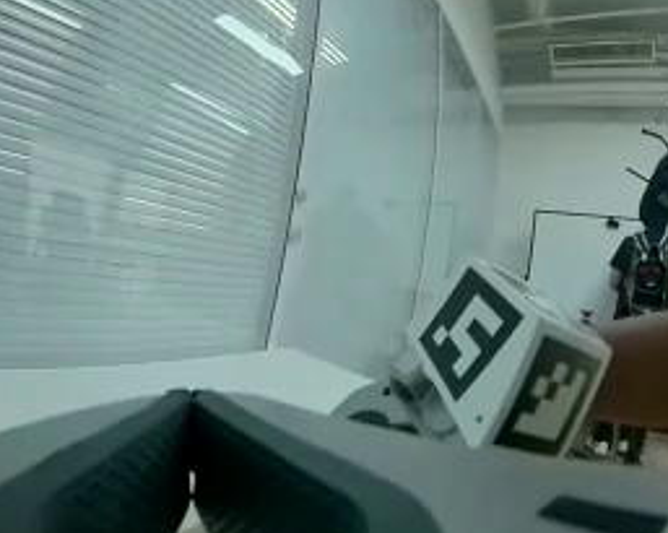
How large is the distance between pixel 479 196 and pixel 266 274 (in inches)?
99.48

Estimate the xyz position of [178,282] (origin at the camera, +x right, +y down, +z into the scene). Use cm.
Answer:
(-27.6, 3.5, 67.6)

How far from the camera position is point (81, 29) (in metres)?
0.42

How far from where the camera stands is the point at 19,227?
0.41 metres

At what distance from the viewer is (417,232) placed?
1.79m

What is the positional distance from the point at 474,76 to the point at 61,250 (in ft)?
9.12

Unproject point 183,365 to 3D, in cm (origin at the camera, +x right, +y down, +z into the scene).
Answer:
(-26.1, 18.8, 67.7)

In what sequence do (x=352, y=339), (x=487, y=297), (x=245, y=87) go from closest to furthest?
(x=487, y=297) → (x=245, y=87) → (x=352, y=339)

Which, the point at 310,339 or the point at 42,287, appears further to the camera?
the point at 310,339

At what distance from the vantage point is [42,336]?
0.47 metres

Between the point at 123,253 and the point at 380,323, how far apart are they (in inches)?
46.51

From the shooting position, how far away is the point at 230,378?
2.275 ft

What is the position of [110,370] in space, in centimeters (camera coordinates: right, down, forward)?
(-33.6, 17.9, 54.9)

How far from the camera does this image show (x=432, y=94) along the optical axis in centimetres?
181.3

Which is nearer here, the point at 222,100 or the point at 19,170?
the point at 19,170

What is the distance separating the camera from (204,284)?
2.410 feet

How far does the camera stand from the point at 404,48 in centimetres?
147.2

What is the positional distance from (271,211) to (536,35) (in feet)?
12.24

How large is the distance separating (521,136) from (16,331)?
4210 millimetres

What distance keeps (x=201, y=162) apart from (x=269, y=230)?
25.1 centimetres

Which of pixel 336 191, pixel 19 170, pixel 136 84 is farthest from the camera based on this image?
pixel 336 191

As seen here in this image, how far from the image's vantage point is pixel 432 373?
0.22 meters

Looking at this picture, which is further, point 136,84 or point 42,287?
point 136,84
